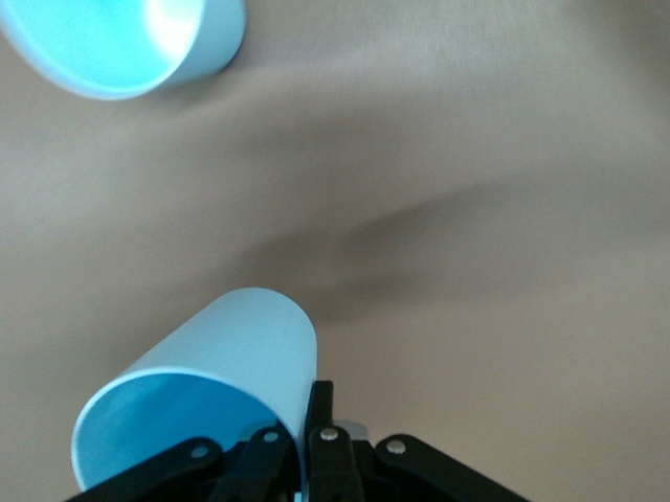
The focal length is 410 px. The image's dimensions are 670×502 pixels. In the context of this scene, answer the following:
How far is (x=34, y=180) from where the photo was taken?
26.7 cm

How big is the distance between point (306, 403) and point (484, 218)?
164 millimetres

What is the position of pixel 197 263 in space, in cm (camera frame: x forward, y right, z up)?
(27.9, -9.7, -0.7)

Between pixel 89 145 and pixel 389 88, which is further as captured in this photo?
pixel 89 145

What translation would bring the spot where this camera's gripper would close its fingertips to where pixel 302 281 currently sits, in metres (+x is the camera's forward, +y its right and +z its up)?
(0.113, -0.013, 0.040)

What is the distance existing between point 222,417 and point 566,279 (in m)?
0.22

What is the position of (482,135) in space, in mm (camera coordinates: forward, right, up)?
(228, 82, 66)

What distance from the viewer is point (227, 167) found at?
0.25 metres

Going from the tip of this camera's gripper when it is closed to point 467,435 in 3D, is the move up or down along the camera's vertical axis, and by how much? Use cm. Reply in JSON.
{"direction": "down", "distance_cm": 8.5}

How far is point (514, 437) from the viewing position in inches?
12.35

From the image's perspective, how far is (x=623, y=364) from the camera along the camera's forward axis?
278 mm

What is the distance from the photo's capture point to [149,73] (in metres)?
0.20

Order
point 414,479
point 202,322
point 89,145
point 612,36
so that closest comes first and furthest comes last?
point 414,479, point 202,322, point 612,36, point 89,145

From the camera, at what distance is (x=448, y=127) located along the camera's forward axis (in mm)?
228

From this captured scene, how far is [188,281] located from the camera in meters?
0.29

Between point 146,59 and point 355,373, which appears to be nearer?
point 146,59

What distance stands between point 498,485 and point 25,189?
0.32m

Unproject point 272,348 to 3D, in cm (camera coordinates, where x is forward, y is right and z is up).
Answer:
(13.5, -2.2, -3.2)

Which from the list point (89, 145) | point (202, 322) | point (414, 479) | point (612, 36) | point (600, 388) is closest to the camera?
point (414, 479)

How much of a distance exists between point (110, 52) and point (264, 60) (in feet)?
0.25

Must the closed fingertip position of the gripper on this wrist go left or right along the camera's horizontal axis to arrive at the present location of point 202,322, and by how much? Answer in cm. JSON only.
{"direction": "left", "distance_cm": 3.7}

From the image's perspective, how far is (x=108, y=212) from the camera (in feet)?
0.89

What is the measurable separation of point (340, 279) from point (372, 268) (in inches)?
0.90

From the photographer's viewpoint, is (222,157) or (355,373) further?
(355,373)

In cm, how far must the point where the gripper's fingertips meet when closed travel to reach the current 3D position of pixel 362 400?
16.2

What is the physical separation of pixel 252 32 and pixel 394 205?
0.412 ft

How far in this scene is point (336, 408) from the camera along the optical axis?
31.9 centimetres
